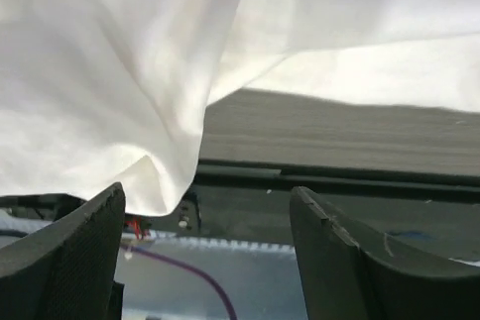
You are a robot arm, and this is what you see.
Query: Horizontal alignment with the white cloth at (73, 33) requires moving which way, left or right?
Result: left
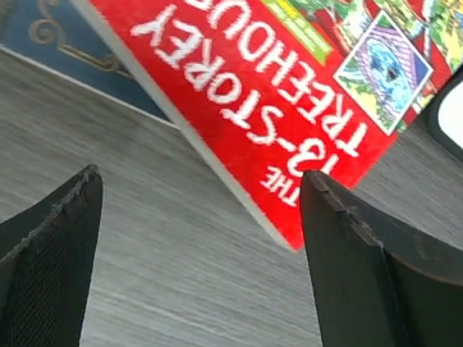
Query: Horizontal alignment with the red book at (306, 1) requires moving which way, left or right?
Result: right
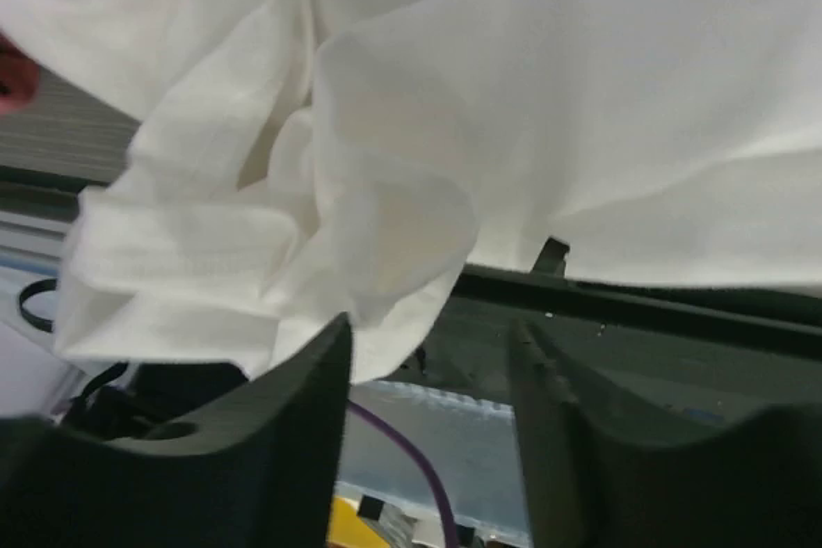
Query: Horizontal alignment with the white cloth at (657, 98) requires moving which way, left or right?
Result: right
